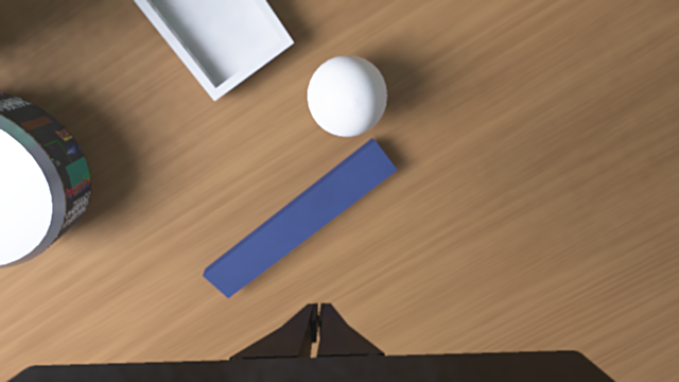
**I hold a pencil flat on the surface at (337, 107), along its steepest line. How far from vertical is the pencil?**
68°

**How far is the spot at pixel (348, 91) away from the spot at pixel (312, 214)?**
3.2in

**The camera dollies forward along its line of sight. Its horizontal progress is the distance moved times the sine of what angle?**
22°

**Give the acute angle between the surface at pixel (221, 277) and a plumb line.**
90°

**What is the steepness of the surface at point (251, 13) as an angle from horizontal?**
0°

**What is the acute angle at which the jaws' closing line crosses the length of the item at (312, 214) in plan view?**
36°

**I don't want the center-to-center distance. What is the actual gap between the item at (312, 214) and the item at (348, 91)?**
0.5in

